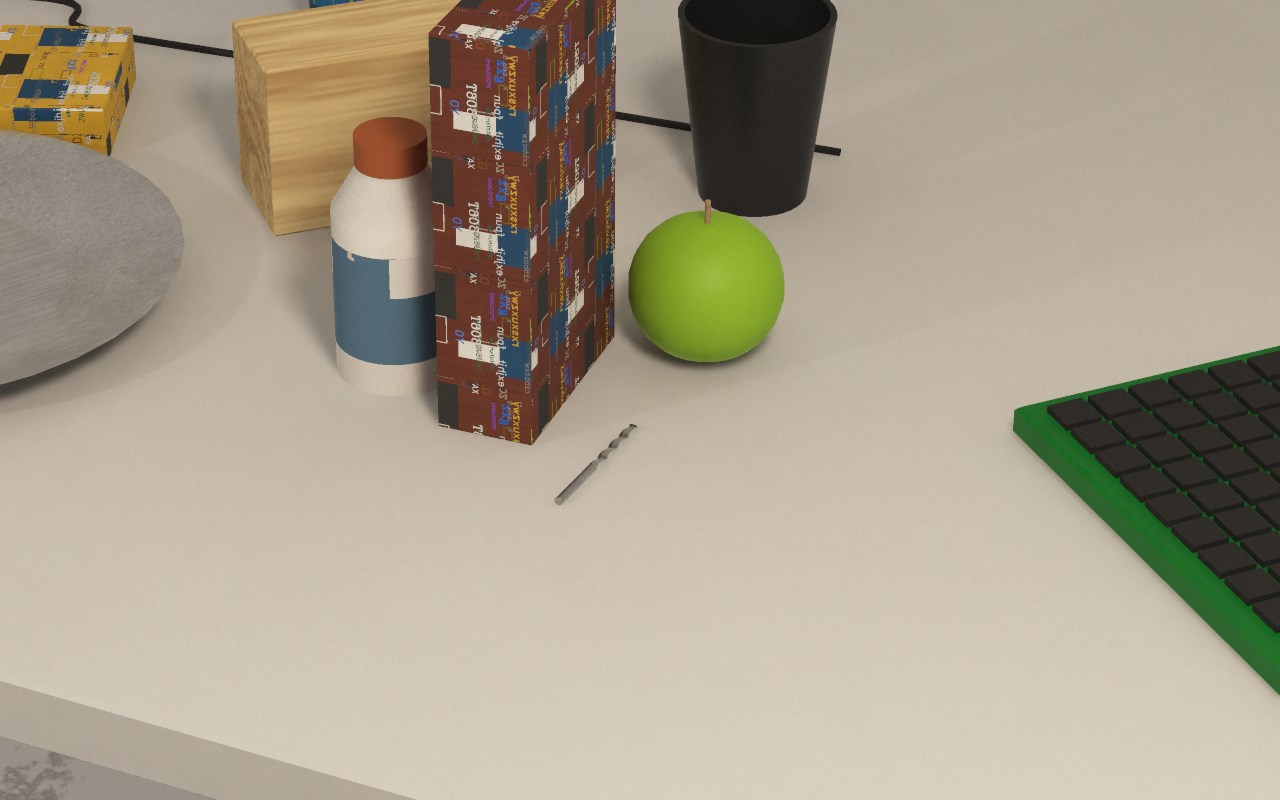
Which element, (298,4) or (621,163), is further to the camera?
(298,4)

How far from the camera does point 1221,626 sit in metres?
1.278

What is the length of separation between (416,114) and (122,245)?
0.143 meters

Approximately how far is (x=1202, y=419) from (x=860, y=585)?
171 millimetres

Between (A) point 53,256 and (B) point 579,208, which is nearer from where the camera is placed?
(B) point 579,208

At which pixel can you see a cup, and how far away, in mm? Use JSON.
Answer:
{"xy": [755, 98], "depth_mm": 1520}

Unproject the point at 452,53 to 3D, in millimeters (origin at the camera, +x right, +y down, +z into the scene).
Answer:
(-72, -132, 1312)

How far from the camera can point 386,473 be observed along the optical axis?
4.508 ft

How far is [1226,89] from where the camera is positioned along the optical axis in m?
1.674

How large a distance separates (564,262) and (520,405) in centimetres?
6.0

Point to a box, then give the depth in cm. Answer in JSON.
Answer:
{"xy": [521, 207], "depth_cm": 133.6}

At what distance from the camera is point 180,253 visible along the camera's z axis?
148.6 cm

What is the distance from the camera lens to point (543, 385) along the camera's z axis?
4.561ft

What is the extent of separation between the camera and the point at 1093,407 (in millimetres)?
1395

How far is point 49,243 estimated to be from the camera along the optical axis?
1.524 metres

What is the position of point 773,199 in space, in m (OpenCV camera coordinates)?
(0.060, -0.091, 1.555)

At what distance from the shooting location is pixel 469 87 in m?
1.317

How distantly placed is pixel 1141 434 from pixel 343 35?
0.406 meters

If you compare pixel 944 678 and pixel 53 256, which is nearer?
pixel 944 678
